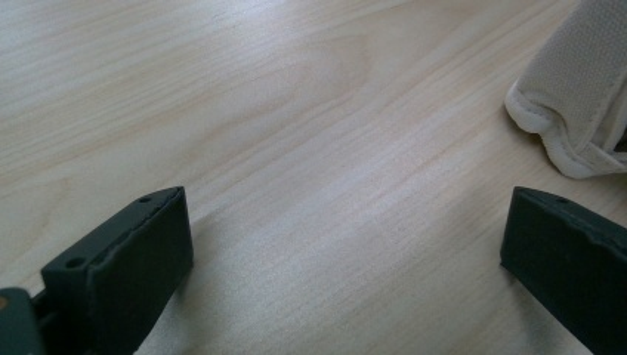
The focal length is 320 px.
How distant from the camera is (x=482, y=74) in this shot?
0.454 feet

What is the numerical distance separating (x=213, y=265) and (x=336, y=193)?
47 mm

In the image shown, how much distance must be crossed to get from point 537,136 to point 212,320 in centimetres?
13.5

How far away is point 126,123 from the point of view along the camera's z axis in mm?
126

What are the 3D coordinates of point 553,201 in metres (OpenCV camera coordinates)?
(0.057, 0.006, 0.076)

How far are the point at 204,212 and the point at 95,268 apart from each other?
0.057 m

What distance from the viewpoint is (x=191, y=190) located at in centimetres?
11.4

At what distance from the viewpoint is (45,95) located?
132 mm

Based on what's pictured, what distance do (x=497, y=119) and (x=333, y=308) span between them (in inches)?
3.85

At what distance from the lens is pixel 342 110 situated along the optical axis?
0.130 meters

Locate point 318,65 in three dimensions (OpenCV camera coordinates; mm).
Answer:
(2, -49, 140)

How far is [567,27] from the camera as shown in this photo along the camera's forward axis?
0.318 ft

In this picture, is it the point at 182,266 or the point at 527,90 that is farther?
the point at 527,90

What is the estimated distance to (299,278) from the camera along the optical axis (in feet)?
0.330

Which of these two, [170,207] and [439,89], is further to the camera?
[439,89]

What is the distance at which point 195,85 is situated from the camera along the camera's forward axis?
135 millimetres

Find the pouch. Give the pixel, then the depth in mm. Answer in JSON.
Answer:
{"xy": [577, 95], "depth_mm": 102}

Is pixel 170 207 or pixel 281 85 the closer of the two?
pixel 170 207
